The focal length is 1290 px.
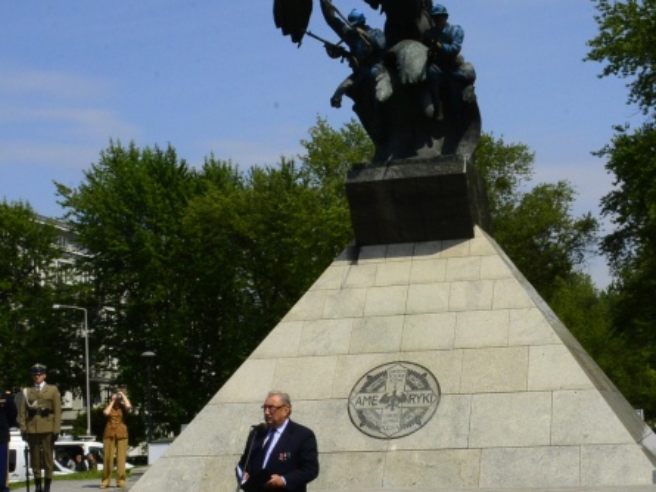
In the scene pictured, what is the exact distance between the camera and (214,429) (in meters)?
15.4

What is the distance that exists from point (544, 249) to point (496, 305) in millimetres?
34807

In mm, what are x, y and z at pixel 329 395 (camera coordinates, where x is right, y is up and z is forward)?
(19, -1791, 15493)

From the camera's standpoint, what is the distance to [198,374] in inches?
1924

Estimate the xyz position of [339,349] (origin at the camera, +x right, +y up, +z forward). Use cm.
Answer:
(15, -129, 1605)

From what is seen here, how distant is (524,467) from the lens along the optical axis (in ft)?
45.7

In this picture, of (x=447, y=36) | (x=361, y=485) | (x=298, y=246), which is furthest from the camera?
(x=298, y=246)

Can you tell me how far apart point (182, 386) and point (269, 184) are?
8207 millimetres

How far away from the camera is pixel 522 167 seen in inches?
2013

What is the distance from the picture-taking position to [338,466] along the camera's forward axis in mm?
14715

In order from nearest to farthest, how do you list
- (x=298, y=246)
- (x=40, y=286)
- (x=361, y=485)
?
(x=361, y=485), (x=298, y=246), (x=40, y=286)

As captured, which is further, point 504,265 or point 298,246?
point 298,246

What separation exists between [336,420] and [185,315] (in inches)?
1298

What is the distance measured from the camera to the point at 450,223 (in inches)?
672

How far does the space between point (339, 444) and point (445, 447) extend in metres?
1.26

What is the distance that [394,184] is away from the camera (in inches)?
669

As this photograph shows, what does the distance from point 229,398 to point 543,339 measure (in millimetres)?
3863

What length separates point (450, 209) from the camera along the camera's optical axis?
1696 cm

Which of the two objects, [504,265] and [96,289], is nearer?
[504,265]

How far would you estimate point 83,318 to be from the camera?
180 feet

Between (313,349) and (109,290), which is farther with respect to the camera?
(109,290)

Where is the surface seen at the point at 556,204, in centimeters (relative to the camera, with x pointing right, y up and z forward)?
(903, 166, 5061)

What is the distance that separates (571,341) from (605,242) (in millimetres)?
24377
